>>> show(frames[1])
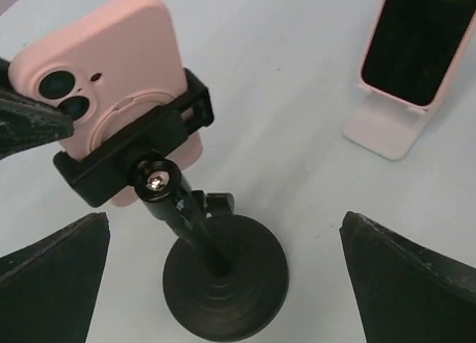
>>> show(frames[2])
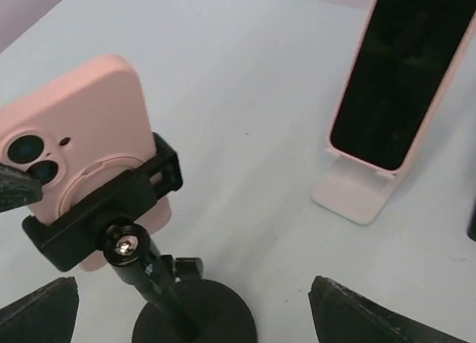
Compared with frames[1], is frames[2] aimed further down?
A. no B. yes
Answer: A. no
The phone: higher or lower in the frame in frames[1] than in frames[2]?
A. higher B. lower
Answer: A. higher
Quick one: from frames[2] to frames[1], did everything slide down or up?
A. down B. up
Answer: B. up
